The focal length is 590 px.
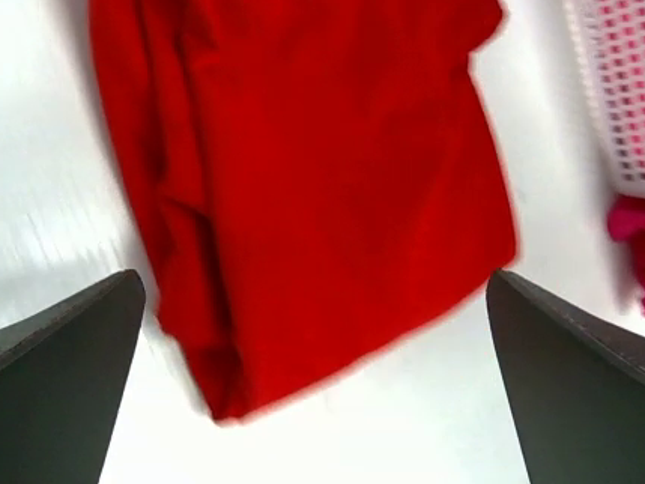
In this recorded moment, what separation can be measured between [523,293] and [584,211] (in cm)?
40.0

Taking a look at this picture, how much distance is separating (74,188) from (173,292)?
0.057 meters

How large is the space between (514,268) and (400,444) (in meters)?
0.155

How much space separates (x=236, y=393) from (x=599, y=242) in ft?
1.213

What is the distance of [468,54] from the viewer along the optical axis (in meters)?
0.328

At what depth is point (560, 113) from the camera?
473 millimetres

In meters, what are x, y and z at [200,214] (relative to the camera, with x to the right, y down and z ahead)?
(-0.049, -0.011, 0.235)

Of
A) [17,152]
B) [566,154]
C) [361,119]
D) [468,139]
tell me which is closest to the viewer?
[17,152]

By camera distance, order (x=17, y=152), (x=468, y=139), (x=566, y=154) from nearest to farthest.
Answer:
(x=17, y=152) < (x=468, y=139) < (x=566, y=154)

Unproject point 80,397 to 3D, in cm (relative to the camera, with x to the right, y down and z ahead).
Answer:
(-4.6, 2.9, 11.3)

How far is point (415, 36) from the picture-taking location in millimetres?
286

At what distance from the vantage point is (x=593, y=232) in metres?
0.491

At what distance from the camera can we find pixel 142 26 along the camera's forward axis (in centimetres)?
22.1

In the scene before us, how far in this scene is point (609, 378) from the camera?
88 mm

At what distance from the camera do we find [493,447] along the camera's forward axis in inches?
15.21

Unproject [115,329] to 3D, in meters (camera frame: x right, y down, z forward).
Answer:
(-0.046, 0.019, 0.131)

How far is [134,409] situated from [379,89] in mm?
181

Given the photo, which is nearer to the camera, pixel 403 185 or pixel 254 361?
pixel 254 361

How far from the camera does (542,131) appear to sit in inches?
17.81

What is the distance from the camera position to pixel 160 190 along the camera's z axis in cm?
23.3

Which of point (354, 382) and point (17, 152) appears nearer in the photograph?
point (17, 152)

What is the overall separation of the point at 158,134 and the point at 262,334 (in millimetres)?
89

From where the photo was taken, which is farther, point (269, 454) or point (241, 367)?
point (269, 454)
